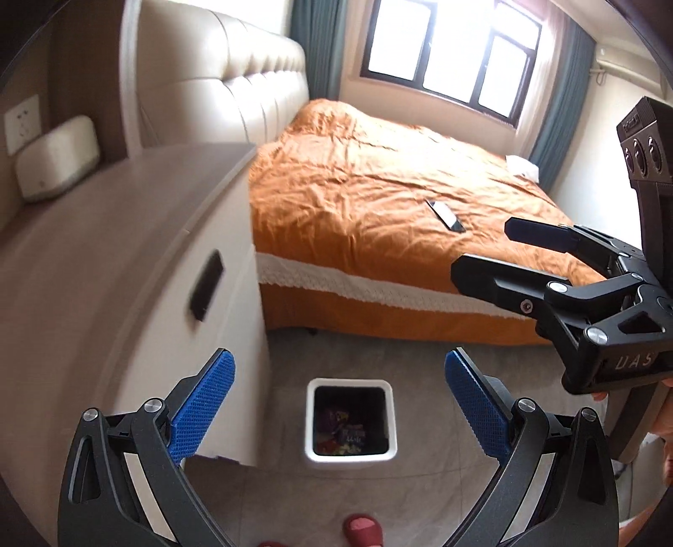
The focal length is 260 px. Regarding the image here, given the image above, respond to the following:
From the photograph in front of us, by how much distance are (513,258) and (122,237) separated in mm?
888

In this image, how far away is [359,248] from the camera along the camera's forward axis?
636mm

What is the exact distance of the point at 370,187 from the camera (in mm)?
821

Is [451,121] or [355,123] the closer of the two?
[355,123]

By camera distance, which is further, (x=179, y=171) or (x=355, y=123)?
(x=355, y=123)

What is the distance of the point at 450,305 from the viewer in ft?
2.35

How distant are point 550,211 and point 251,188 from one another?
5.344 ft

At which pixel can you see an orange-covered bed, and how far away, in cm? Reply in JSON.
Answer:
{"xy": [400, 202], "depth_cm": 79.1}

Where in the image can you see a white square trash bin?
[351, 455]

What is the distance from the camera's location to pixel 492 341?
0.88 metres

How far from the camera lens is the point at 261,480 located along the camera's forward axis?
60.6cm

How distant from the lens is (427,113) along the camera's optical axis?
73.14 inches

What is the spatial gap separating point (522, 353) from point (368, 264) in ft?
3.32

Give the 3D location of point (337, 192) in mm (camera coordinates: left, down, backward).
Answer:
(0, -271, -752)

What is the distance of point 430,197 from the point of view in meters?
0.86

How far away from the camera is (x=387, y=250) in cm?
64.4

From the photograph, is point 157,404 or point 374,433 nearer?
point 157,404

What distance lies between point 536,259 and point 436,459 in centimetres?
77.4

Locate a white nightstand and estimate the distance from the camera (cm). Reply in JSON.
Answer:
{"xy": [139, 286], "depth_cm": 11.6}

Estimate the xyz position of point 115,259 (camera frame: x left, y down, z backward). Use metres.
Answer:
(0.148, -0.015, -0.125)
